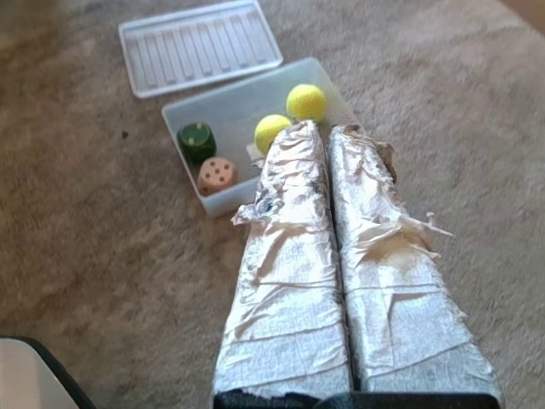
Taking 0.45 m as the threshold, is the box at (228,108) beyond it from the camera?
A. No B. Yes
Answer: B
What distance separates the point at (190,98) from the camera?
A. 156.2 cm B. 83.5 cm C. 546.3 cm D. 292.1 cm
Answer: B
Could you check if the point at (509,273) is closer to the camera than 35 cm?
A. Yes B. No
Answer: B
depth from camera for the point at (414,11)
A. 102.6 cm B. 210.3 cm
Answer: A
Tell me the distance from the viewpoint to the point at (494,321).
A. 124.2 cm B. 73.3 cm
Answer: B
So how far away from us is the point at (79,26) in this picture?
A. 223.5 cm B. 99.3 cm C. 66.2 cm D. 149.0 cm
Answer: B
